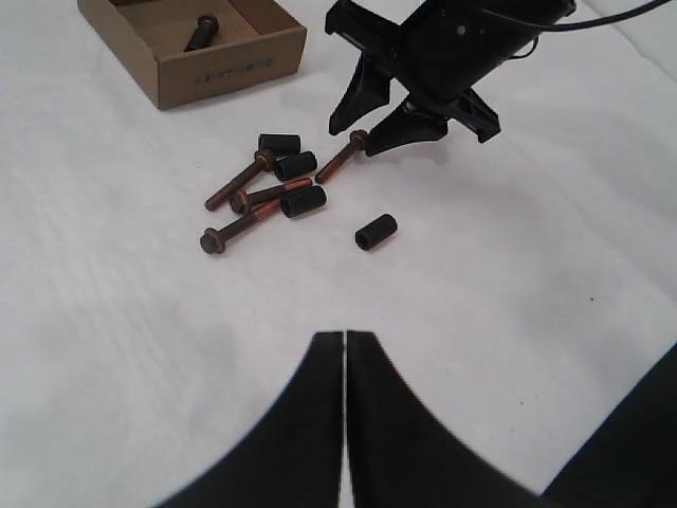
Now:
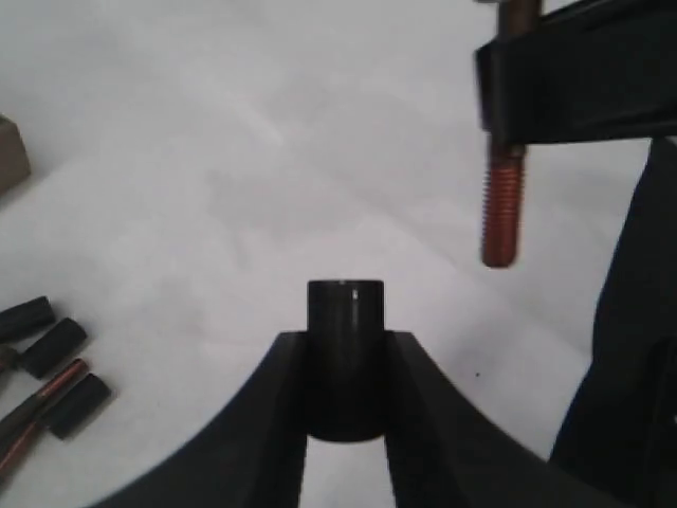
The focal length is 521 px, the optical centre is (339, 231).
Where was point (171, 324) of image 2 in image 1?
[367, 183]
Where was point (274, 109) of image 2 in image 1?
hidden
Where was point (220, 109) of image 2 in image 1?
hidden
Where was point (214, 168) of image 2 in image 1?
hidden
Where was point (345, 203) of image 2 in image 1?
[507, 154]
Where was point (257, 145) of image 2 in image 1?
hidden
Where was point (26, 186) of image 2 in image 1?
[293, 77]
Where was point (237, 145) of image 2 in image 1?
hidden
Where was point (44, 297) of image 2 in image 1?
[297, 136]
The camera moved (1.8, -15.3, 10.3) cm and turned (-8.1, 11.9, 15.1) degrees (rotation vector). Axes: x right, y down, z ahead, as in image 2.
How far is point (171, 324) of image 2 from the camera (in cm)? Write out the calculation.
Match in image 1: (367, 183)
Lens distortion: small
Corrected for the turn = (367, 183) rotated by (8.1, -11.9, -15.1) degrees = (235, 115)
Disparity in y = 115 - 324 = -209 px
Pixels from centre = 115 - 231 = -116 px
Depth = (focal length * move down - pixels from centre * move ahead) / disparity = (521 * (-15.3) - (-116) * 10.3) / (-209) = (-7971.3 - (-1194.8)) / (-209) = -6776.5 / (-209) = 32.4 cm
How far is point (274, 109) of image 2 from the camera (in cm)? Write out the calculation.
Match in image 1: hidden, so can't triangulate
Estimated depth ~ 44.4 cm
